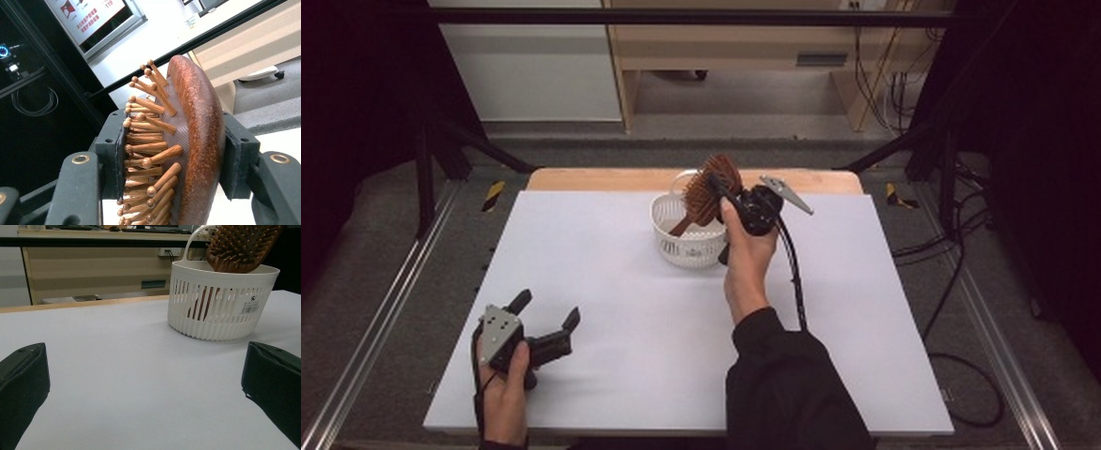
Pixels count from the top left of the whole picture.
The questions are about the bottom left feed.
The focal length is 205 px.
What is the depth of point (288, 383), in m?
0.067
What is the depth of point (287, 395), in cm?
6.8
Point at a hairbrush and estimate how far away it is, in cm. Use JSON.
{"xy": [243, 246], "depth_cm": 29.4}
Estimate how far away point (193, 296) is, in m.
0.285
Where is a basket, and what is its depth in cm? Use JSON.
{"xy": [220, 299], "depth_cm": 27.1}
